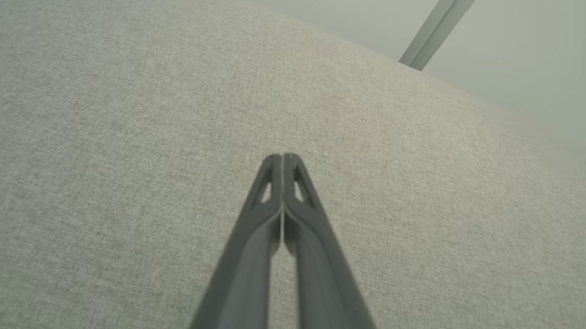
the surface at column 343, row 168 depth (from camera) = 23 centimetres
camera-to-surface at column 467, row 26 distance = 69 centimetres
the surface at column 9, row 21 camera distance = 20 centimetres
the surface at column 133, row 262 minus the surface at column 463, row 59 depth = -62 centimetres
